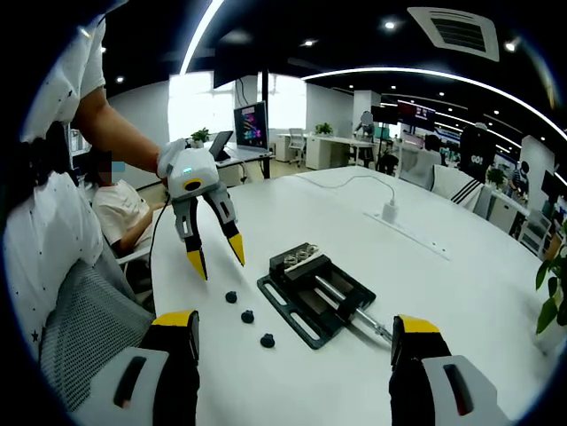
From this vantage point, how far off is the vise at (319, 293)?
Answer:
That's 262 millimeters.
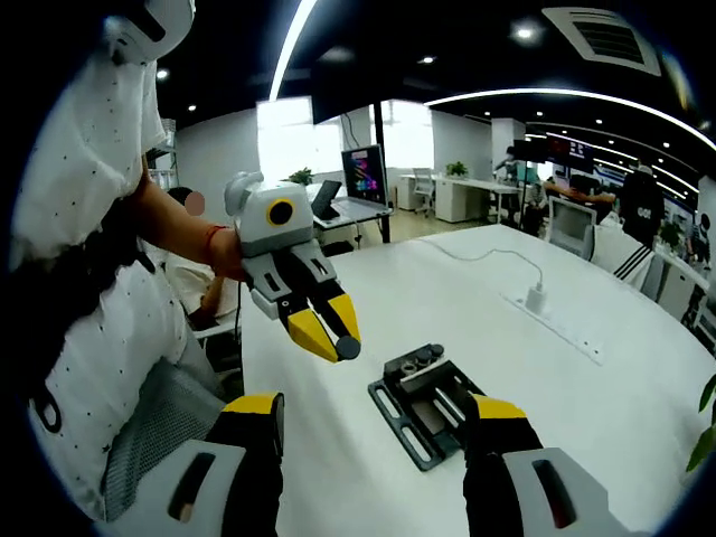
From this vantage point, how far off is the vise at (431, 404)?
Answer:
That's 266 millimeters.
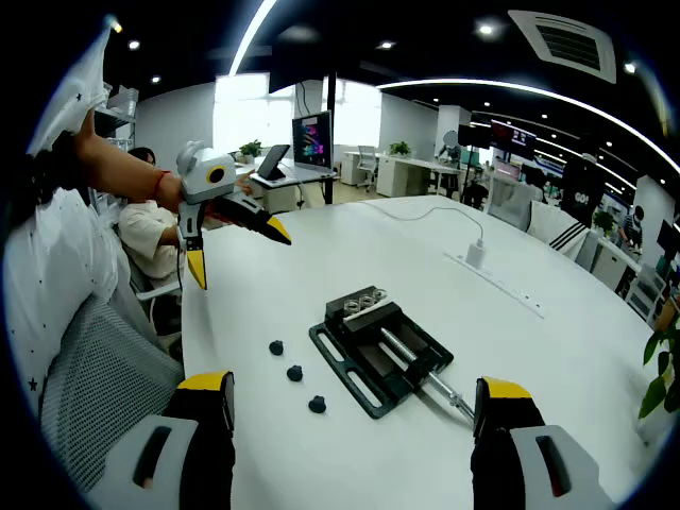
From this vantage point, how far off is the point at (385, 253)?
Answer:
That's 509 millimeters.
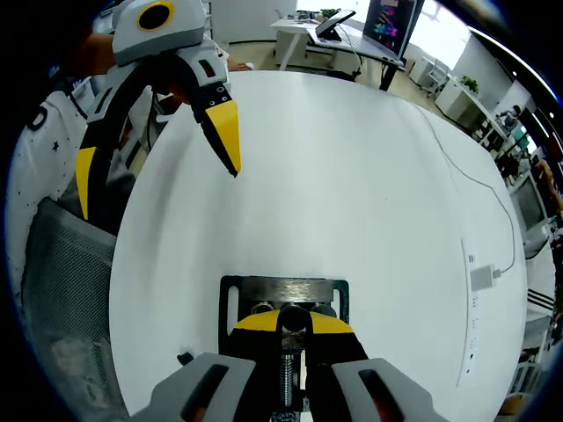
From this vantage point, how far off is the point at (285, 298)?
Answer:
That's 145 millimeters.
